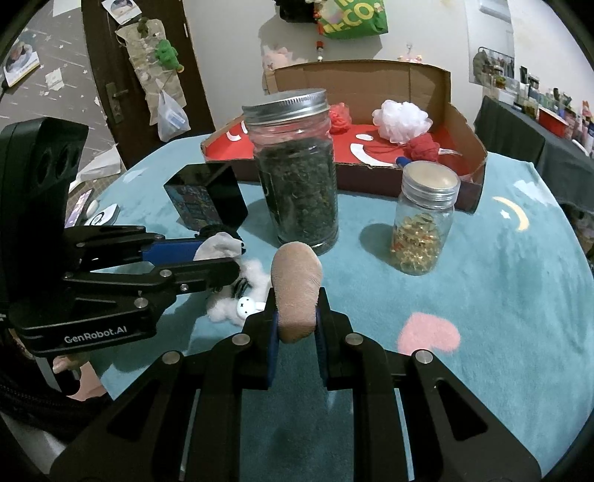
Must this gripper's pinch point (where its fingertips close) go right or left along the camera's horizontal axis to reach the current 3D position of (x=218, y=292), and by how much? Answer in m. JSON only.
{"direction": "left", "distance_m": 0.059}

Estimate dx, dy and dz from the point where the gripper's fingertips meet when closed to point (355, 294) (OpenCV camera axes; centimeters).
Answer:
(4.3, 0.6, 3.1)

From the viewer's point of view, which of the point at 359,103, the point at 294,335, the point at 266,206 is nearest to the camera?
the point at 294,335

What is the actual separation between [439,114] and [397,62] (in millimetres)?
126

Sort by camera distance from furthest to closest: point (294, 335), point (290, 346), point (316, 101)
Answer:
1. point (290, 346)
2. point (316, 101)
3. point (294, 335)

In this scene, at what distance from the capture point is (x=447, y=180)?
0.118 m

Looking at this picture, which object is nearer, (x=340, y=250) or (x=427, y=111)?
(x=340, y=250)

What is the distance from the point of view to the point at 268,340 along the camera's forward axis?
3.04 inches

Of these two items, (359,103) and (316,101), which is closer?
(316,101)

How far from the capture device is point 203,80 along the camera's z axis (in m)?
1.324

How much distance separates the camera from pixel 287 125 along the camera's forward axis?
119mm

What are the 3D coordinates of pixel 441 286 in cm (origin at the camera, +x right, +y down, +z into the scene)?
(11.3, 3.8, 14.9)

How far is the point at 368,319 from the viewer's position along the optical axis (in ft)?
0.470

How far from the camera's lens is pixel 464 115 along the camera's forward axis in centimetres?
85.8

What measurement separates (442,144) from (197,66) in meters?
1.740

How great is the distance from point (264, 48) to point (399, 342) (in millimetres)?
1532

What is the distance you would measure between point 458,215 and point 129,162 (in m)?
1.450

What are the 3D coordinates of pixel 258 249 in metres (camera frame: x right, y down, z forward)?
(-0.034, 0.012, 0.209)

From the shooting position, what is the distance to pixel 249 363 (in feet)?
0.224

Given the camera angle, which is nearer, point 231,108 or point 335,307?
point 335,307

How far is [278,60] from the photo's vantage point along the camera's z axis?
3.320 feet

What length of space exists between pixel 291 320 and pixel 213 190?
0.478 feet

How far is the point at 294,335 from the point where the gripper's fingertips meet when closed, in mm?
39

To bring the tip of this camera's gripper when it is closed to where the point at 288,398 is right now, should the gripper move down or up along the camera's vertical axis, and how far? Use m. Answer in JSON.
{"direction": "down", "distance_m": 0.061}

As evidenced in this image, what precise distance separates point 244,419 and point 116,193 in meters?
0.541

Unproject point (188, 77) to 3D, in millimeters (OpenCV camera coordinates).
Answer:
(-758, -1127, 1206)

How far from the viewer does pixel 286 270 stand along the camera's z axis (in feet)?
0.357
